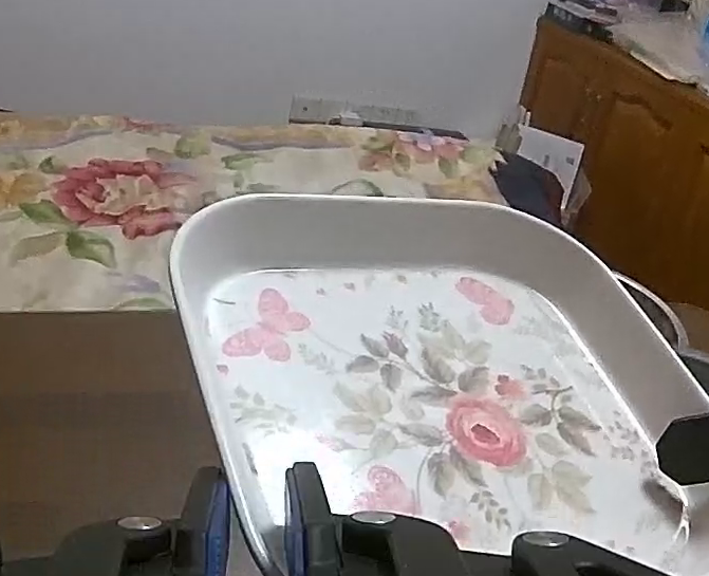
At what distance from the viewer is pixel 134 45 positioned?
6.900 feet

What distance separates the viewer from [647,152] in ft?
6.530

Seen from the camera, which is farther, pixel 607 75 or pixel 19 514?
pixel 607 75

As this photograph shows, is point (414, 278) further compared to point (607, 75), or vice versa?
point (607, 75)

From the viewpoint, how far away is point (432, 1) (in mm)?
2318

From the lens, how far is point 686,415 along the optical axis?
0.221 m

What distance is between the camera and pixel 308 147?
1.545 meters

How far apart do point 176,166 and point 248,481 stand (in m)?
1.252

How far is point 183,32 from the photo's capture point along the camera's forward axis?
213.3 centimetres

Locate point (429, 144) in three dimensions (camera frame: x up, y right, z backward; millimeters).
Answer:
(303, 162, -1651)

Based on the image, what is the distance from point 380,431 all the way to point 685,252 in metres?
1.855

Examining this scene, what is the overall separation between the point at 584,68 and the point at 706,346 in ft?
5.956

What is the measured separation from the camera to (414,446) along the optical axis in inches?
7.74

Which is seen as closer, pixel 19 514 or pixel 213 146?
pixel 19 514

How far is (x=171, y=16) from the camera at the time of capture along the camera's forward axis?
82.48 inches

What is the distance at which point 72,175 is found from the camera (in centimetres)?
124.6

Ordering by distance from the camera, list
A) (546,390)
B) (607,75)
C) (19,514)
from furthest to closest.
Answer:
1. (607,75)
2. (19,514)
3. (546,390)

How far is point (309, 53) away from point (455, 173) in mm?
913

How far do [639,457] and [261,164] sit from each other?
1281mm

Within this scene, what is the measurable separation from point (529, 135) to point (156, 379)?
6.872 feet

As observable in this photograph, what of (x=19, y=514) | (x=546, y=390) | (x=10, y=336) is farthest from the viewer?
(x=10, y=336)

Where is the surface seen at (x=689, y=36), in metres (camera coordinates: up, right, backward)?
(0.732, 0.998, -2.086)

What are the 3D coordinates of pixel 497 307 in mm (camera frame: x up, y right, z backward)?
(-6, 46, -252)
